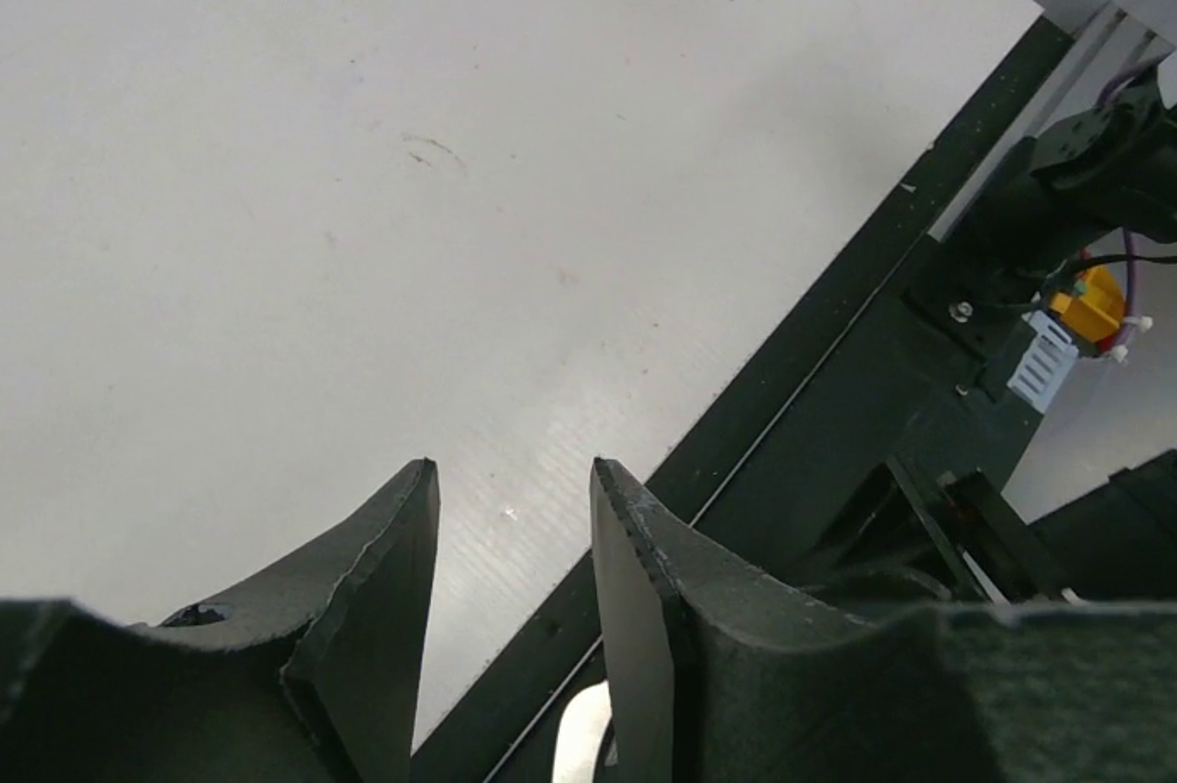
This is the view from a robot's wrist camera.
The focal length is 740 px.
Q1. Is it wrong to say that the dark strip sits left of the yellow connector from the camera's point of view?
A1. no

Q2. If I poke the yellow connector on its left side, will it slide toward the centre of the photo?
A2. no

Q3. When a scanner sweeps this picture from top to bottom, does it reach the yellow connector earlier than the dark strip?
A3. yes

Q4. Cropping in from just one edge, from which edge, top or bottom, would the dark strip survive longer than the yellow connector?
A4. top

